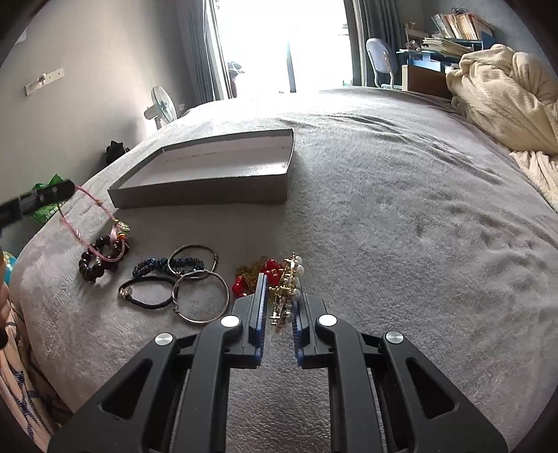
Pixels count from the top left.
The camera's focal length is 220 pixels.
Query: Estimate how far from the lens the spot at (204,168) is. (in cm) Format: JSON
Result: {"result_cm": 35.4}
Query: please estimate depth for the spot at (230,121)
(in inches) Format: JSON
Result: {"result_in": 24.1}
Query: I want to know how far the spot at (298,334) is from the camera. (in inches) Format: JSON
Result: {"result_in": 2.9}
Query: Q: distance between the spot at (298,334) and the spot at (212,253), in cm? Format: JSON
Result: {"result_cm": 14.2}
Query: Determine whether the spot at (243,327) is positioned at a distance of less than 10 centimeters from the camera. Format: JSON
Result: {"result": true}
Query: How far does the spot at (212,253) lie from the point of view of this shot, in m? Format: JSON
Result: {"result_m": 0.198}
